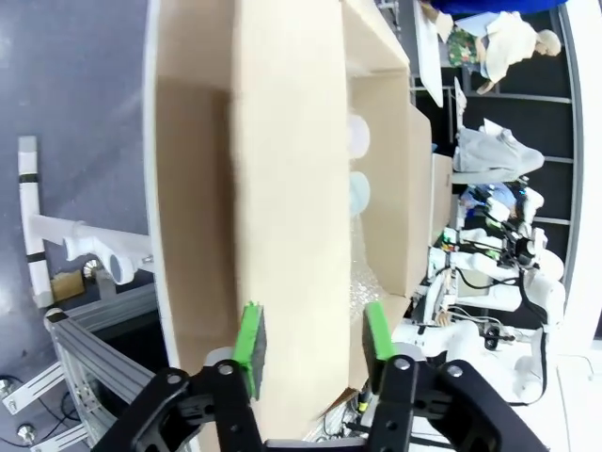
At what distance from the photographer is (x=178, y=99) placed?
20.8 centimetres

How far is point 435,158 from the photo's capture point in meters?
2.105

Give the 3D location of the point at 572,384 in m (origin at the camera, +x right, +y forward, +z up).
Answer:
(3.686, 3.201, -2.081)

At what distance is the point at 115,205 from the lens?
105.0cm

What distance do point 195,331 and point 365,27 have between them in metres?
0.325

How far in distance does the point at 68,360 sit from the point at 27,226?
0.414 metres

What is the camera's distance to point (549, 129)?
3.591 meters

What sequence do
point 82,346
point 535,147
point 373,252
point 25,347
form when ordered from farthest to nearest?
point 535,147
point 25,347
point 82,346
point 373,252

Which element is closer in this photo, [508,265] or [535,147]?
[508,265]

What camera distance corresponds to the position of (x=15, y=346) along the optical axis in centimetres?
73.6

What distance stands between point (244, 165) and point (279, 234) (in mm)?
51

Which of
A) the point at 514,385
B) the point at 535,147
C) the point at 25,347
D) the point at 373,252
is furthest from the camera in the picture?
the point at 535,147

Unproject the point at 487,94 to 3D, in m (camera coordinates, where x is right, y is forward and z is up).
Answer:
(2.572, 3.939, 1.875)

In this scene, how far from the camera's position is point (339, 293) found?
0.905 ft

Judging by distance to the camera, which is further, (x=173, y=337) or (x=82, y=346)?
(x=82, y=346)

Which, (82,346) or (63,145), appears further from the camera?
(63,145)

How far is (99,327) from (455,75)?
15.593 feet

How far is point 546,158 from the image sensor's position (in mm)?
3709

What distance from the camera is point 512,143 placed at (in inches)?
106.37

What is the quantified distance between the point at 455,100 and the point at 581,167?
2.190m

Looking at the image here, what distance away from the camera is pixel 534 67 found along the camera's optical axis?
3.474 m

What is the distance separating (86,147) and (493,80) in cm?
252.4

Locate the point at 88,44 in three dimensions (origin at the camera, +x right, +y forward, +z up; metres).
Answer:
(-0.714, 0.868, 0.628)
